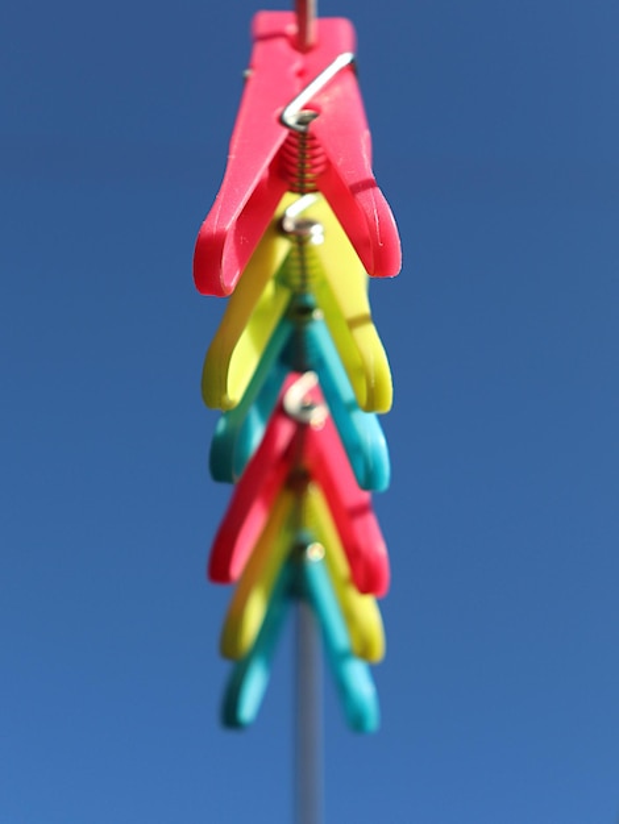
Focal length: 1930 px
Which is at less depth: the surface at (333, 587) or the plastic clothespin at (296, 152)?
Going with the plastic clothespin at (296, 152).
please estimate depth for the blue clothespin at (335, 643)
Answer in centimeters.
I'd estimate 52.9 cm.
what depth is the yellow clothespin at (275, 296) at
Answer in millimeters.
470 mm, roughly.
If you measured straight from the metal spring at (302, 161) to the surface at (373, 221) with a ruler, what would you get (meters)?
Close to 0.033 m.
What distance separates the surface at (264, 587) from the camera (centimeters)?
Roughly 52.0 cm from the viewpoint.
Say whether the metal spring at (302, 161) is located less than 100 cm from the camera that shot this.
yes
